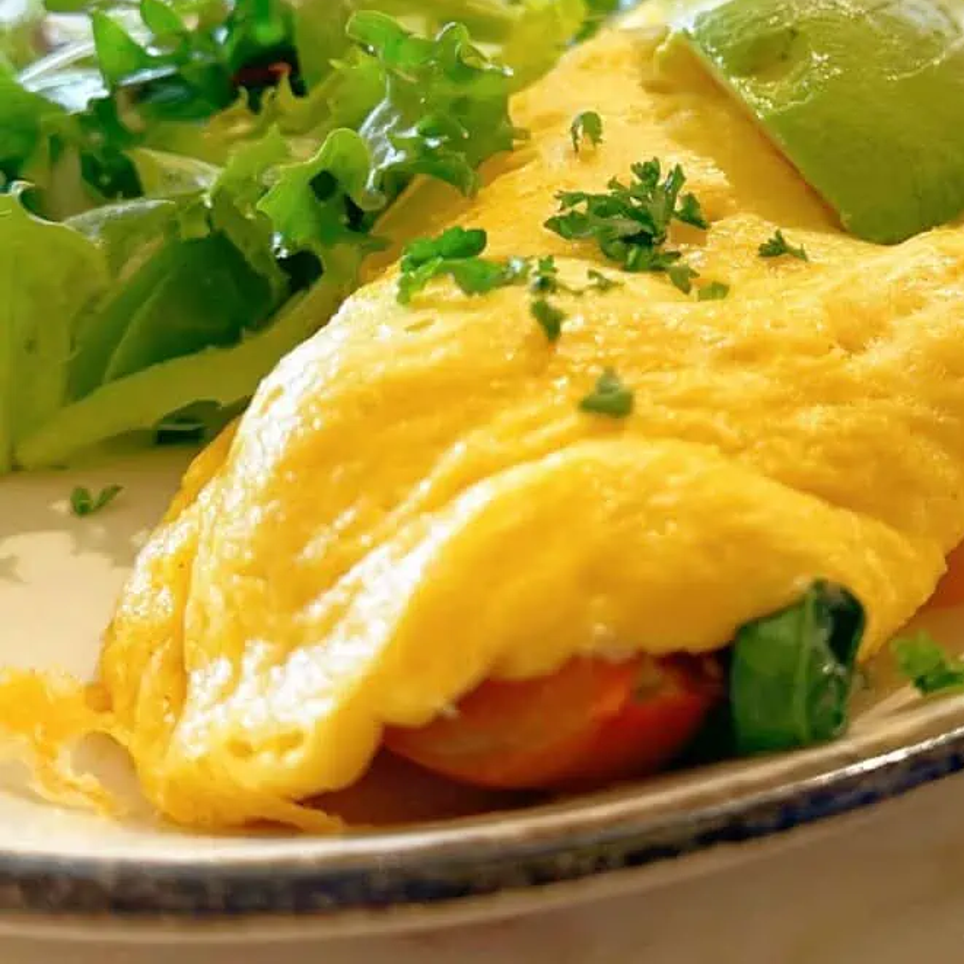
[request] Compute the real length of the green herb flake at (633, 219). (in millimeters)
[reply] approximately 24 millimeters
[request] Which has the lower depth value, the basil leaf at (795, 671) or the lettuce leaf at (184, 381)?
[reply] the basil leaf
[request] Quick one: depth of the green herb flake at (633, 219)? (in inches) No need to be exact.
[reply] approximately 12 inches
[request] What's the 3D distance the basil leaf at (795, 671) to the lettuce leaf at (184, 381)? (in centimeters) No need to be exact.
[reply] approximately 14 centimeters
